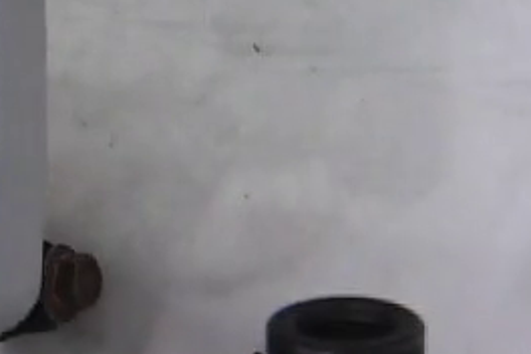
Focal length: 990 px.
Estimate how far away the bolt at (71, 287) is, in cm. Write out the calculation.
Physical size ≈ 1.8 cm
Edge pixels: (69, 321), (74, 251)
Size in pixels = sqrt((74 - 69)^2 + (321 - 251)^2) = 70 px
Depth = focal length * physical size / size in pixels = 990 * 1.8 / 70 = 25.5 cm
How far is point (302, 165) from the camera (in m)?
0.268
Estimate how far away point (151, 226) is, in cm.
27.2
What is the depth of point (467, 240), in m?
0.258
